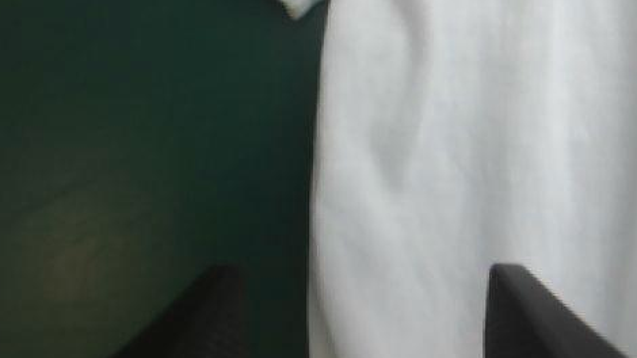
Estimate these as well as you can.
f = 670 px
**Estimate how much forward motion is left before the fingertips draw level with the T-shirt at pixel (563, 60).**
Approx. 2.8 inches.

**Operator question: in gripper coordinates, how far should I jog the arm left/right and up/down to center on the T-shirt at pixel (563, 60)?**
Right by 2.0 inches, up by 1.1 inches.

